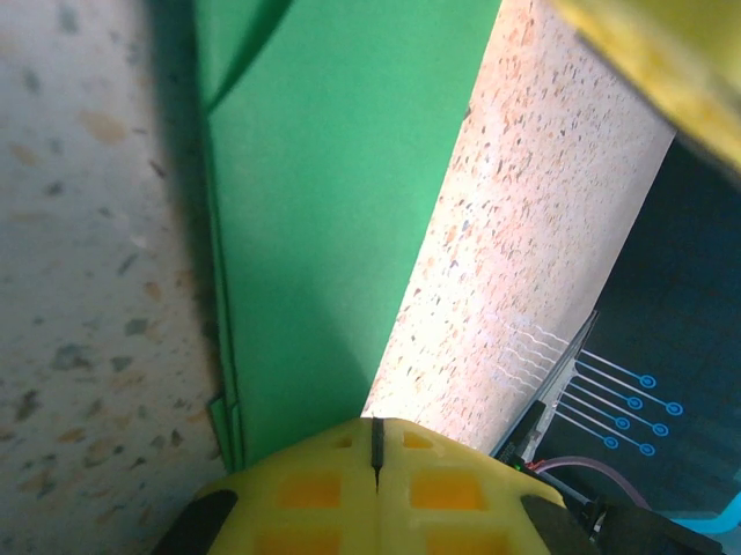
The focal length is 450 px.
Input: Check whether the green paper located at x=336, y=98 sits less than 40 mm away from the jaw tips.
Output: No.
